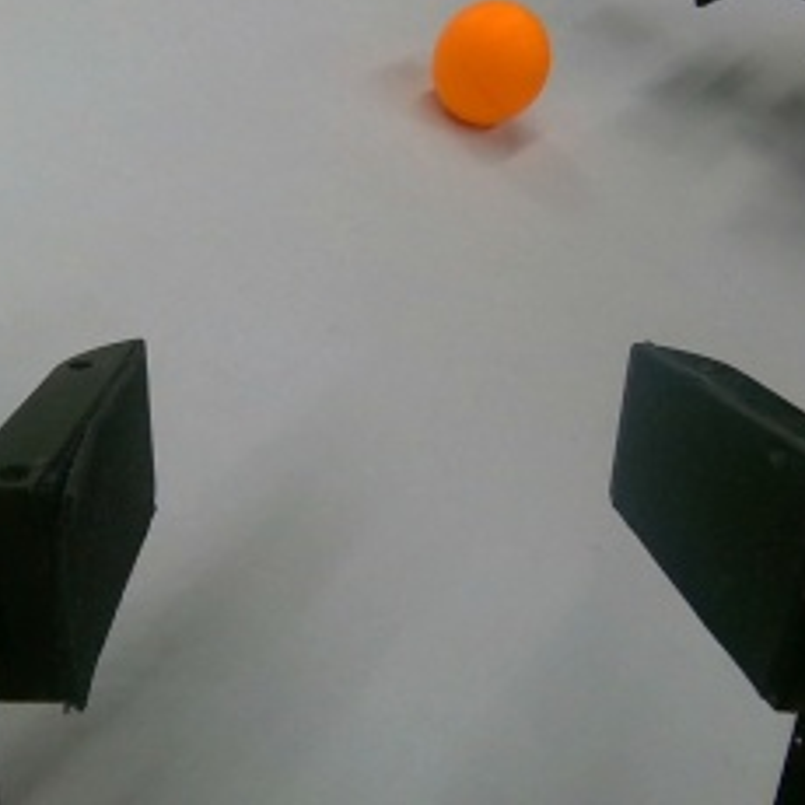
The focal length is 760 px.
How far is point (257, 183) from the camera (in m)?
0.220
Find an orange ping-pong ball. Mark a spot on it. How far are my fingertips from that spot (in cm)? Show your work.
Where the fingertips would meet: at (375, 398), depth ≈ 11.2 cm
Orange ping-pong ball: at (491, 61), depth ≈ 24.7 cm
Ahead = object depth − fingertip depth = 24.7 − 11.2 = 13.5 cm
Right of the fingertips ≈ 5.0 cm
Down from the fingertips ≈ -10.8 cm
Total distance = √(ahead² + right² + down²) = √(13.5² + 5.0² + (-10.8)²) = 18.0 cm
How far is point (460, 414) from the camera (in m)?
0.187
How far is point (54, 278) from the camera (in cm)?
17.9
